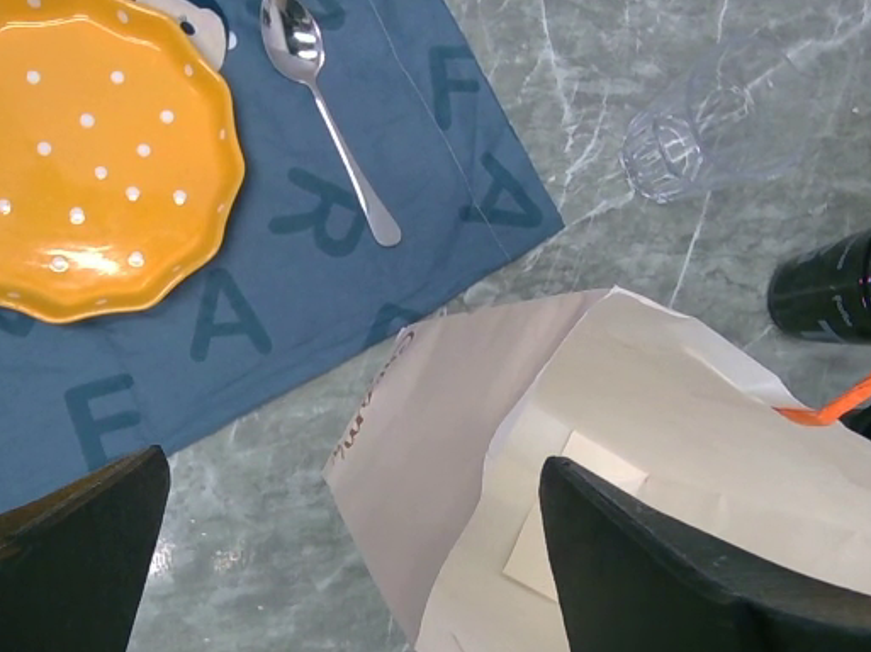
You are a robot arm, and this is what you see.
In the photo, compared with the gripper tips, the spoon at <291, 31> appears higher.
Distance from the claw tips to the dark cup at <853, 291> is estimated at 41 centimetres.
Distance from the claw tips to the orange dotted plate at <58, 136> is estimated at 35 centimetres.
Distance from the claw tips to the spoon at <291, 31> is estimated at 35 centimetres.
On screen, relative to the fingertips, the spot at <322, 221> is higher.
